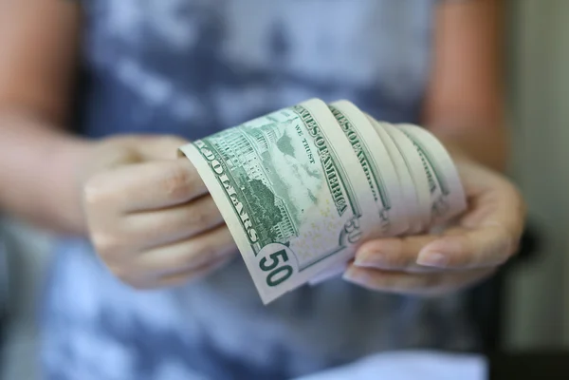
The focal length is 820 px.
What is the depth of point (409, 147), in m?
0.449
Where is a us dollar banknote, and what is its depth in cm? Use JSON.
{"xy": [288, 193], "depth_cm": 42.1}
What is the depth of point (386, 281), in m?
0.452
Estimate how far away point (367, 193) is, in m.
0.429
